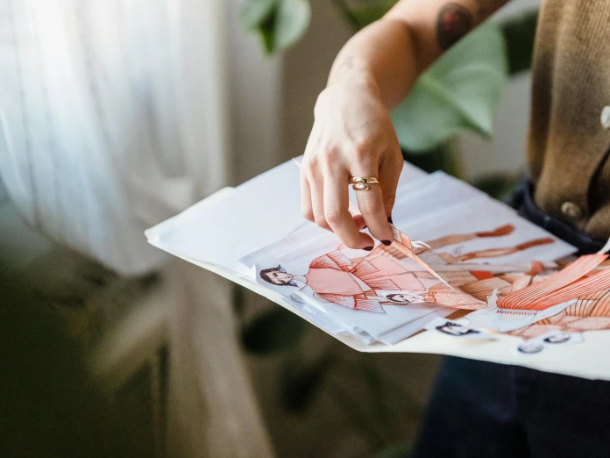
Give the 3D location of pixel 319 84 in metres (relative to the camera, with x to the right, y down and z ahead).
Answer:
(0.03, -0.29, 1.16)

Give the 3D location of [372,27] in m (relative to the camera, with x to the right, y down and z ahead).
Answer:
(0.07, -0.20, 0.59)

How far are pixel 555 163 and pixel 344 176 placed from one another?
28 centimetres

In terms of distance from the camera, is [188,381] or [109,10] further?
[188,381]

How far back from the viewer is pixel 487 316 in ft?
1.43

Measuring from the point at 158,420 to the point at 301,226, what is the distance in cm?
40

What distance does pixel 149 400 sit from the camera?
738 millimetres

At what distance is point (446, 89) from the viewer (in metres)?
0.84

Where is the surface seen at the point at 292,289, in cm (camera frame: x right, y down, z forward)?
(-1, 5, 45)

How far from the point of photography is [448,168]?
98 centimetres

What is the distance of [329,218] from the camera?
0.44 meters

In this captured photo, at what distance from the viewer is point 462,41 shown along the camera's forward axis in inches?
33.4

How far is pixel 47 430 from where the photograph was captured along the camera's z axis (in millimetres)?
517

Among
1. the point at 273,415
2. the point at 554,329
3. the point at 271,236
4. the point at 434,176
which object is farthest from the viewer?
the point at 273,415

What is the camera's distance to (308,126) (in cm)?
118

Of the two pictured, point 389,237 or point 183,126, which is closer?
point 389,237

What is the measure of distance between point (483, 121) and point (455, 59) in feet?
0.43

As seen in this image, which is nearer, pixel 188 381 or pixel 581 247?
pixel 581 247

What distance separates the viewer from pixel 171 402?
811 millimetres

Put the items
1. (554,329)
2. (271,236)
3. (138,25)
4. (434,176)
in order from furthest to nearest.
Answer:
(138,25), (434,176), (271,236), (554,329)

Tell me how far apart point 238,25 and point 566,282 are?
73 cm

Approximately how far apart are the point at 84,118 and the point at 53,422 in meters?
0.31

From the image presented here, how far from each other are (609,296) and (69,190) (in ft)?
1.72
